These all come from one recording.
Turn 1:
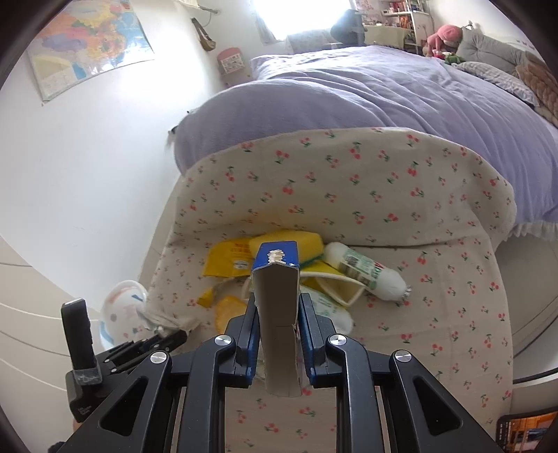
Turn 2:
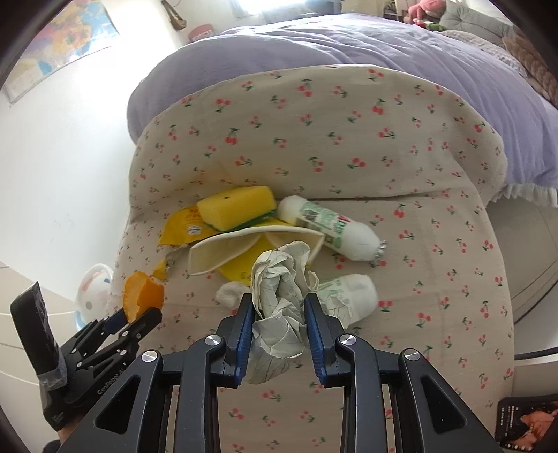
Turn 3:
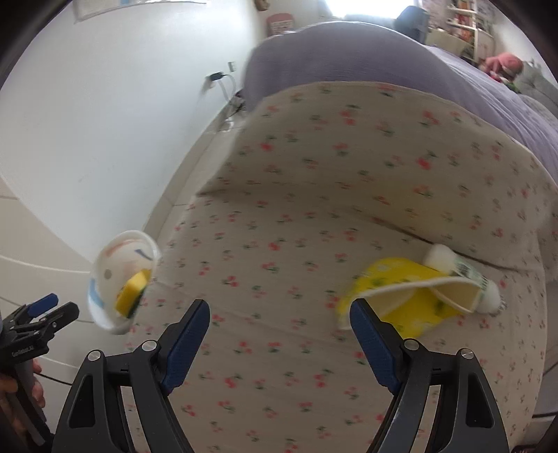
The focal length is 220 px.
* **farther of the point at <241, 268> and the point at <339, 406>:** point at <241, 268>
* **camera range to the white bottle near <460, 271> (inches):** 6.0
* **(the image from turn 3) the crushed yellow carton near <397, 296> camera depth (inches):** 6.2
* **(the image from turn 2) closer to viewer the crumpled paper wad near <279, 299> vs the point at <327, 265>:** crumpled paper wad near <279, 299>
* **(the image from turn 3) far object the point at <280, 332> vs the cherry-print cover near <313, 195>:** cherry-print cover near <313, 195>
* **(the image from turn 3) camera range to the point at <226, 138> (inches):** 40.5
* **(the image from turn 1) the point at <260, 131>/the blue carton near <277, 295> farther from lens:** point at <260, 131>
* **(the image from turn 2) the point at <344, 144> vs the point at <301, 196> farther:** point at <301, 196>
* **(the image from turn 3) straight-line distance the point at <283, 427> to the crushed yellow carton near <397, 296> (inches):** 6.2
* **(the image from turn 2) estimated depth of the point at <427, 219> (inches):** 8.0
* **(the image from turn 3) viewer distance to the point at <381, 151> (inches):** 6.1
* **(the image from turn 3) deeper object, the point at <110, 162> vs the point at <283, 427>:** point at <110, 162>
